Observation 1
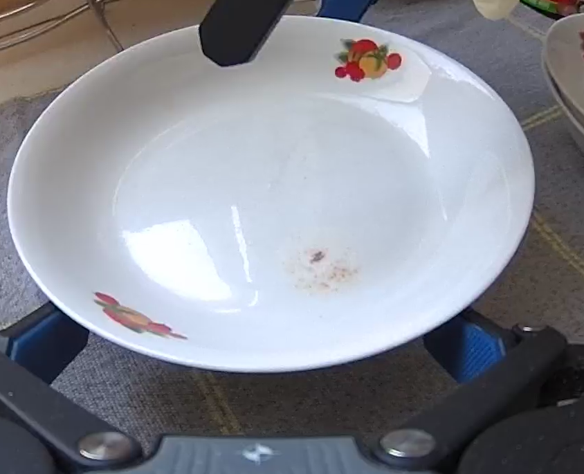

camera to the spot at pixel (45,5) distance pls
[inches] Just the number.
12.5
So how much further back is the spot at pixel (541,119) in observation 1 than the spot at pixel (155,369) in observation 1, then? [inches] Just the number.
3.4
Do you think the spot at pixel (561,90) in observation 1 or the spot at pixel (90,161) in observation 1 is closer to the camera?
spot at pixel (90,161) in observation 1
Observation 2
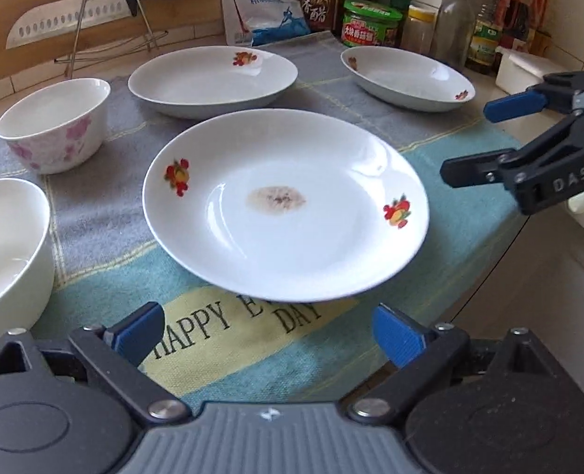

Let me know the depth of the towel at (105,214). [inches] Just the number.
9.2
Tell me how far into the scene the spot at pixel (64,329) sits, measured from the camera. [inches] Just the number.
6.7
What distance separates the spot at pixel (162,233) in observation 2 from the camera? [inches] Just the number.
7.6
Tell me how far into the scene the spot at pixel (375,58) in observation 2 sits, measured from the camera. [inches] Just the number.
17.6
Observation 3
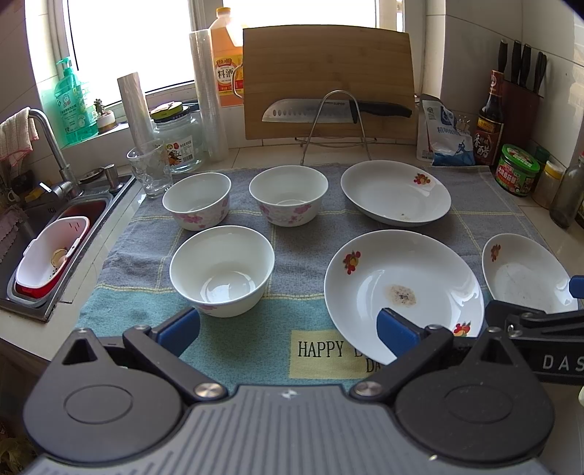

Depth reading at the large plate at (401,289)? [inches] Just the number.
11.6
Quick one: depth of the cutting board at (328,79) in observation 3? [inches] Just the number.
18.4
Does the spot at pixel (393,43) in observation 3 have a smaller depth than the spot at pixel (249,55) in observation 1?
no
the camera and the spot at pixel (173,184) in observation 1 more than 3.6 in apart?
yes
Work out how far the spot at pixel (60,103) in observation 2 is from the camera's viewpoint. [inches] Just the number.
10.6
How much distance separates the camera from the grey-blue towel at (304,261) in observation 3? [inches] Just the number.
13.4
